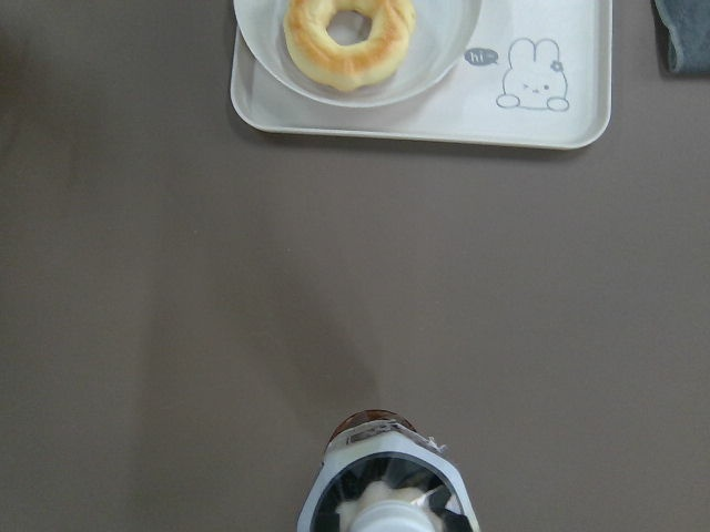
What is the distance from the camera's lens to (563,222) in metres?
0.42

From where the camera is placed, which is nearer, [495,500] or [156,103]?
[495,500]

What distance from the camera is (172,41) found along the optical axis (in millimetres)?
433

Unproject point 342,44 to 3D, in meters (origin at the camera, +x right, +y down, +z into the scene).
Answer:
(-0.011, -0.185, 0.425)

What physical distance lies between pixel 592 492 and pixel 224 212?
1.190 ft

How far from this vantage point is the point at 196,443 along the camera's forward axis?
400 mm

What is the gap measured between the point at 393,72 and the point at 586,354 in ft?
0.89

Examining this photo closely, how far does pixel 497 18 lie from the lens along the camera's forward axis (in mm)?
434

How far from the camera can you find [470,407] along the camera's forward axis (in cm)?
40.3

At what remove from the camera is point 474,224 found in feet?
1.37

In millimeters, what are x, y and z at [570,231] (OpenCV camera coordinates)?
(174, -31, 416)

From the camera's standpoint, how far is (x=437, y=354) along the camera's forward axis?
407 millimetres

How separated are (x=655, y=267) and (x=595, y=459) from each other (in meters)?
0.16

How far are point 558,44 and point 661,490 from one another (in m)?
0.37

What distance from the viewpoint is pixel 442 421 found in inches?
15.81

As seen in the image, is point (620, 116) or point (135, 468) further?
point (620, 116)

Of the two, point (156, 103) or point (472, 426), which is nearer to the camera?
point (472, 426)

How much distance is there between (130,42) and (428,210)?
28.7cm

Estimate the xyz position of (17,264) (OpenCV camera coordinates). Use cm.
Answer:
(-27.3, -0.4, 41.5)

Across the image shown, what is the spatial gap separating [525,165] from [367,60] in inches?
5.99

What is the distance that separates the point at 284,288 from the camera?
41.2 cm
